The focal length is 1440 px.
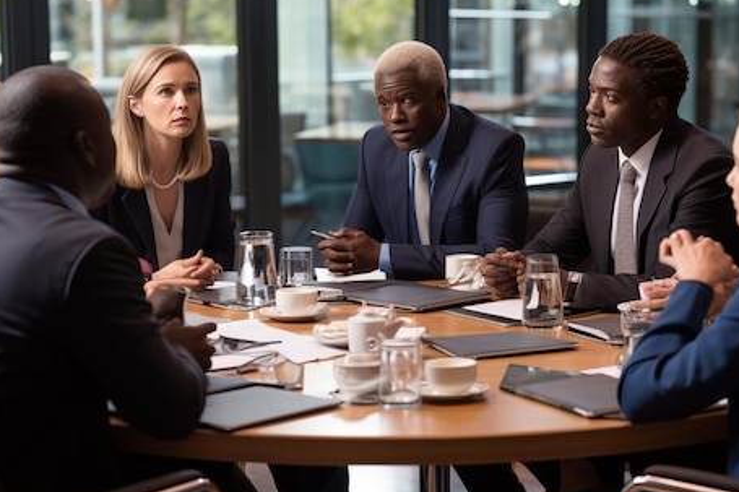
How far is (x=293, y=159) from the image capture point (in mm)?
6779

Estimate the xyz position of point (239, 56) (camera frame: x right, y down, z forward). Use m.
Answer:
(-0.58, -0.85, 6.44)

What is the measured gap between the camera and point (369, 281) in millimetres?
3833

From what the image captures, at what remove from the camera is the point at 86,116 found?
2.47m

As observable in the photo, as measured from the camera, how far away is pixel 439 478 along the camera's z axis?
322cm

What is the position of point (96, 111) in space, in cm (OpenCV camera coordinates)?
(-47, -23, 249)

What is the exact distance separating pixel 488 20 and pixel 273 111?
1535 mm

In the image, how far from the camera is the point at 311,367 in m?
2.87

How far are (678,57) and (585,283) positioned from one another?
740 mm

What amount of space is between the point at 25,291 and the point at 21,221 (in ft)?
0.44

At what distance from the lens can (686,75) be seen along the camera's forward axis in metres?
3.80

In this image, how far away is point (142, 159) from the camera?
4171 millimetres

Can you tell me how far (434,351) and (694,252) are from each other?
2.06 ft

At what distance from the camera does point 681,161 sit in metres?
3.67

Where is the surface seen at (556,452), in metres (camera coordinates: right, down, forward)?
(0.31, 0.34, 2.40)

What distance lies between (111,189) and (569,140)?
5.58m

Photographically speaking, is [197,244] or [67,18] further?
[67,18]

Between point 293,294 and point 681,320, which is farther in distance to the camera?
point 293,294

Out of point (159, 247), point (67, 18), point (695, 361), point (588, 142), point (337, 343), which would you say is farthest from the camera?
point (588, 142)

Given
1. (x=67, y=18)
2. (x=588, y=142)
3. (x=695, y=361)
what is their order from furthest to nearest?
(x=588, y=142), (x=67, y=18), (x=695, y=361)

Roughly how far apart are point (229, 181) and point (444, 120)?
67 cm

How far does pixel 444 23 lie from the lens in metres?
7.09
